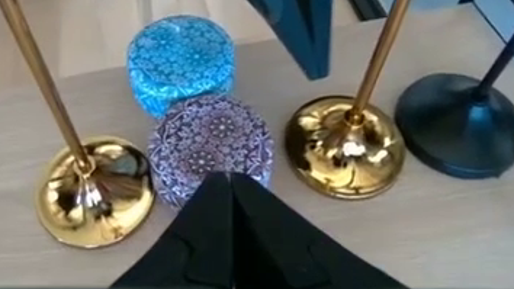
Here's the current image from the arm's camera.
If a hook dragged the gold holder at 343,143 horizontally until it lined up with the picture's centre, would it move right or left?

Left

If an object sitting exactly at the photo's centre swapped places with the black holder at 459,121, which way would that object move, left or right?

Right

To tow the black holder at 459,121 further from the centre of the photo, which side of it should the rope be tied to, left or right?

Right

